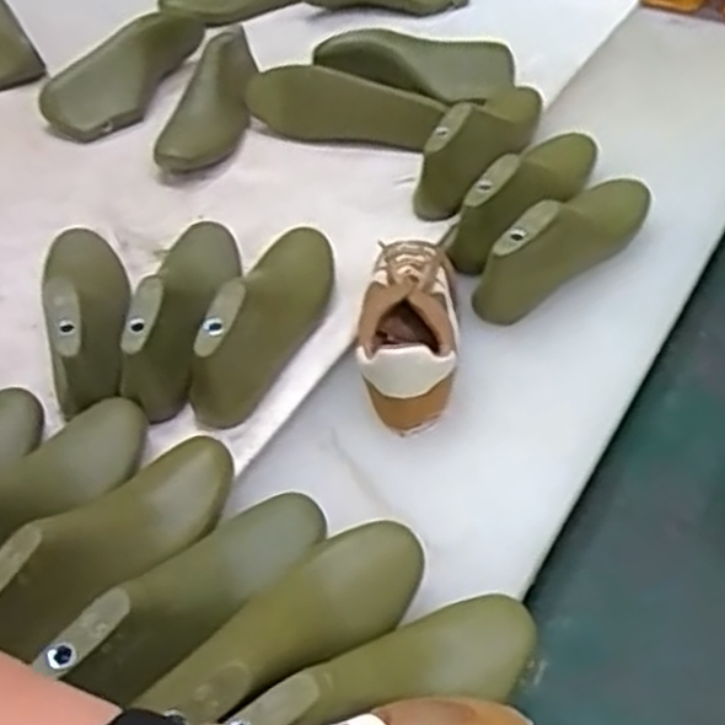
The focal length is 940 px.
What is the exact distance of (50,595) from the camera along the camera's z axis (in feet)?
1.979

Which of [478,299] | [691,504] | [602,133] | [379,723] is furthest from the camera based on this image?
[602,133]

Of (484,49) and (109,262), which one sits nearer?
(109,262)

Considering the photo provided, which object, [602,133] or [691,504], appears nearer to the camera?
[691,504]

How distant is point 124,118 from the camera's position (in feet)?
3.563

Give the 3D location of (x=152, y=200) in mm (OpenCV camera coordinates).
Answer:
(-226, -174, 1016)

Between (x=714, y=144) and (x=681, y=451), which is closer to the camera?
(x=681, y=451)

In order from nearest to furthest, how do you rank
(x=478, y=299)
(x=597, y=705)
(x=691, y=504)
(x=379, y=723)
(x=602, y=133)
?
1. (x=379, y=723)
2. (x=597, y=705)
3. (x=691, y=504)
4. (x=478, y=299)
5. (x=602, y=133)

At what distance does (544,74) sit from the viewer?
1.215 meters

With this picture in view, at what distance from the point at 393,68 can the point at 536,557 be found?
64.9 centimetres

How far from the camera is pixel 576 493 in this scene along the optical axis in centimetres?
76.3

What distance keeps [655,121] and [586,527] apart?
58.0 centimetres

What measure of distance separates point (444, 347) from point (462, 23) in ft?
2.405

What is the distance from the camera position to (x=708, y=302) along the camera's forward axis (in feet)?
3.126

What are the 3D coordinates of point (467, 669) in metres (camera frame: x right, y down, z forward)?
(0.068, 0.198, 0.600)

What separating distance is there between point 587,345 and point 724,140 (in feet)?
1.403

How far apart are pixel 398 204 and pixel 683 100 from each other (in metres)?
0.412

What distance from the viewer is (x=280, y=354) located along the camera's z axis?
2.690 feet

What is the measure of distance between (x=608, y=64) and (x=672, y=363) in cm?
49.9

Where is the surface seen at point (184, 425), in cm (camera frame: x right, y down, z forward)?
(-14.8, 5.3, 77.5)

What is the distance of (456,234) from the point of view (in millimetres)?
928

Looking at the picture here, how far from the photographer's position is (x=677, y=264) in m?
0.955

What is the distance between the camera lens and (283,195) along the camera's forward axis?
1.033 m
